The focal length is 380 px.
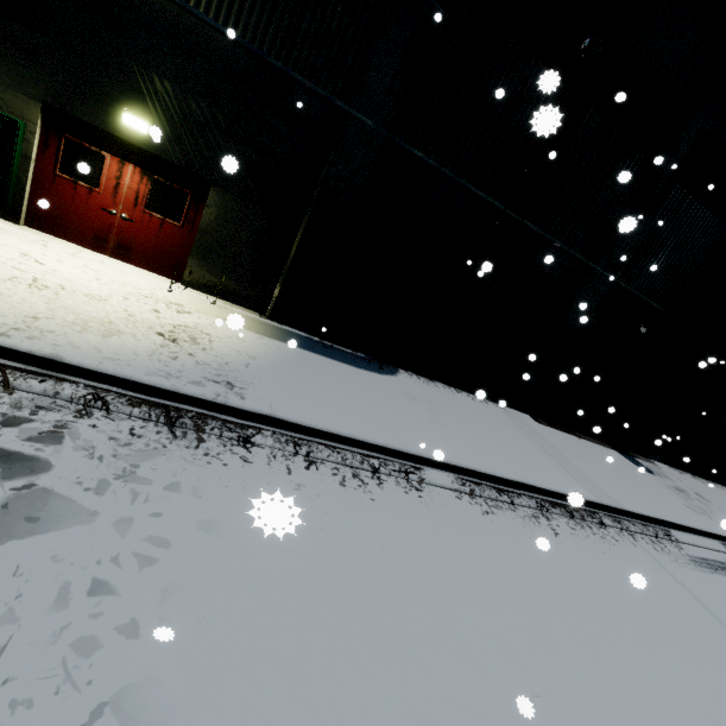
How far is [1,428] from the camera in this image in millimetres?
3612

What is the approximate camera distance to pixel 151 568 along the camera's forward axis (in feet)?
10.0

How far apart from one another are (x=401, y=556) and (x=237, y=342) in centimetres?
478

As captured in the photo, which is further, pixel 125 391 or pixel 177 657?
pixel 125 391

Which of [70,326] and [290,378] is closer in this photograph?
[70,326]

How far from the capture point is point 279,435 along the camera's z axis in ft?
17.7

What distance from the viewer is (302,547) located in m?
3.90

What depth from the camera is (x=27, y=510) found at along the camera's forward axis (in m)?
3.05

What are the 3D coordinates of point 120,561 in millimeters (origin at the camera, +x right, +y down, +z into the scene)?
(-1893, 1553, 2995)

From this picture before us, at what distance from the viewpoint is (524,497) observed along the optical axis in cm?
718

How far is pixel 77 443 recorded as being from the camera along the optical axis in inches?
151

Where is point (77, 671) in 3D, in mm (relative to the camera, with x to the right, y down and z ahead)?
(-1719, 1865, 2313)

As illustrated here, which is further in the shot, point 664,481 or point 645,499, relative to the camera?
point 664,481

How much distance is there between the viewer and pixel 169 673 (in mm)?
2489

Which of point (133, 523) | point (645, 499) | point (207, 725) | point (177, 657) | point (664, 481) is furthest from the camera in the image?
point (664, 481)

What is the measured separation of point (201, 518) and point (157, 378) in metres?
2.09

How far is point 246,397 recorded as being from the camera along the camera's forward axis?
548 centimetres

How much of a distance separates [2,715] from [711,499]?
18.8 meters

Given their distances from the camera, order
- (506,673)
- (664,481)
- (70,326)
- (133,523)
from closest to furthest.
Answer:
(133,523), (506,673), (70,326), (664,481)

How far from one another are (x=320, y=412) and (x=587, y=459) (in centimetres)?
889

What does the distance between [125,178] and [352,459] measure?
24.0 feet

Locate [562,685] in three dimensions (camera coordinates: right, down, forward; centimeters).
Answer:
(200, 323, 375)

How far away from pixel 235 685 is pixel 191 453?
2427 mm
